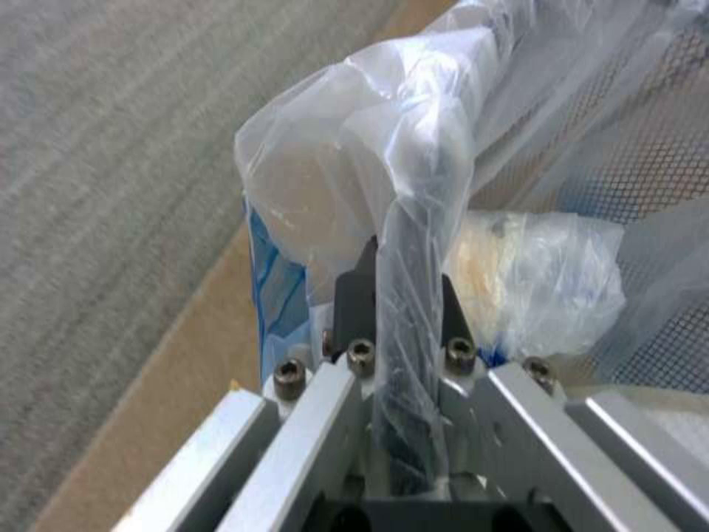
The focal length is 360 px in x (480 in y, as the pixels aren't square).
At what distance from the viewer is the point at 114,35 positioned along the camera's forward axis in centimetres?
62.7

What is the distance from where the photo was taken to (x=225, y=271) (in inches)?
20.19

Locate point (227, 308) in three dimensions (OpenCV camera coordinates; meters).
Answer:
(-0.173, 0.040, 0.493)

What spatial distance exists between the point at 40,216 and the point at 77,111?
0.490 ft

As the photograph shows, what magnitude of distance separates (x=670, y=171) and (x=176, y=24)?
2.521 ft

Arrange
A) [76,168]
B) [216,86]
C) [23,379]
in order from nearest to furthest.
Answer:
[23,379] < [76,168] < [216,86]

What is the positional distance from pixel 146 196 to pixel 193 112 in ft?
0.48

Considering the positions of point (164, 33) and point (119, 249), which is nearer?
point (119, 249)

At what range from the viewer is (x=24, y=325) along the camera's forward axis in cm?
42.3

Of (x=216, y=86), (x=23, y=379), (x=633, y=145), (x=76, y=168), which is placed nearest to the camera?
(x=633, y=145)

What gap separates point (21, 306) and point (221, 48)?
17.88 inches

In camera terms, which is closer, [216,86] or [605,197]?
[605,197]

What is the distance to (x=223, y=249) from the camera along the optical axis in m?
0.52

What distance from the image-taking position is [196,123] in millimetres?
595

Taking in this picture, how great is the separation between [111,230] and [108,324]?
106 mm

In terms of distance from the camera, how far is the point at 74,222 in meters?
0.48

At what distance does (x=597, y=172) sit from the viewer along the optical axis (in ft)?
0.64

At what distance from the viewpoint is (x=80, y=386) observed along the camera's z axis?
0.41 metres

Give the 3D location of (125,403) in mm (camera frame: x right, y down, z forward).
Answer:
(-268, 118, 419)

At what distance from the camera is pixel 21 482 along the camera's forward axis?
370 mm

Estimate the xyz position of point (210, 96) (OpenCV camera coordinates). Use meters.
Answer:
(-0.250, -0.227, 0.624)

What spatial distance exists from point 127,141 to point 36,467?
35.2 centimetres

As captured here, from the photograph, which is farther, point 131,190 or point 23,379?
point 131,190
